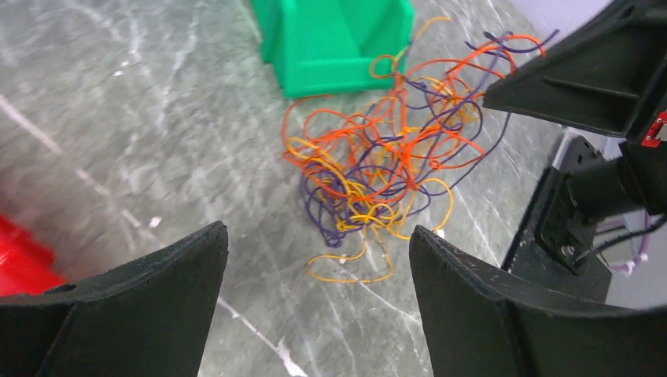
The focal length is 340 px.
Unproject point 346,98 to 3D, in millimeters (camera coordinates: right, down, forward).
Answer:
(14, -91, 336)

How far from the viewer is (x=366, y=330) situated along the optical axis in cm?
26.5

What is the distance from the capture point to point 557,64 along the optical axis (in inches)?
7.91

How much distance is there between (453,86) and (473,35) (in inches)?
4.82

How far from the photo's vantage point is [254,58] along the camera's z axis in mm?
311

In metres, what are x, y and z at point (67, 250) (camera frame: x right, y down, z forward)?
(-0.166, 0.037, 0.210)

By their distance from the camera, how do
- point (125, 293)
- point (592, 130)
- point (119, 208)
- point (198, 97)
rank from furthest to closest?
1. point (198, 97)
2. point (119, 208)
3. point (592, 130)
4. point (125, 293)

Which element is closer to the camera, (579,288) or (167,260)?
(167,260)

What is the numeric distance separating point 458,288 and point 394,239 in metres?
0.21

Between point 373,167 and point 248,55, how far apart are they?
153mm

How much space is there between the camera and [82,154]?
231 millimetres

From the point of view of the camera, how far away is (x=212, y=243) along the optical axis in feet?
0.42

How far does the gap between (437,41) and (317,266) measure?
326 mm

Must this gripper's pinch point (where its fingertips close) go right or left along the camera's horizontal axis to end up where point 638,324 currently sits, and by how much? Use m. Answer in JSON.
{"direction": "right", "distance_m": 0.044}

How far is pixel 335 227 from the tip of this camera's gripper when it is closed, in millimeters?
134

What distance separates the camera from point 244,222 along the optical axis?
257 mm

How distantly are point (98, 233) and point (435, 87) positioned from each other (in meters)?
0.35

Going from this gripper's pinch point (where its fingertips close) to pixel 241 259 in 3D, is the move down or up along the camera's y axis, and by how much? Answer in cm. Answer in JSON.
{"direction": "down", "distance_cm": 3.3}

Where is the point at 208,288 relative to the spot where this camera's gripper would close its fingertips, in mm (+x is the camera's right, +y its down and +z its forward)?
(-40, 19, -24)

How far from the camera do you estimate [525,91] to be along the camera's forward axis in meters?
0.22

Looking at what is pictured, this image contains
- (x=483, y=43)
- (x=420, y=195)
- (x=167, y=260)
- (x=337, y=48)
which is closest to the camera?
(x=167, y=260)

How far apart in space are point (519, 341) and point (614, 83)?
20.4 centimetres

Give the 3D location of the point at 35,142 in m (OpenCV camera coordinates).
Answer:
(-0.197, -0.032, 0.222)

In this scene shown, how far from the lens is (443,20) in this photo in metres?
0.44

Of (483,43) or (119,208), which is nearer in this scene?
(119,208)

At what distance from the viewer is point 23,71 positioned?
0.768 feet

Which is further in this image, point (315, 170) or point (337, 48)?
point (337, 48)
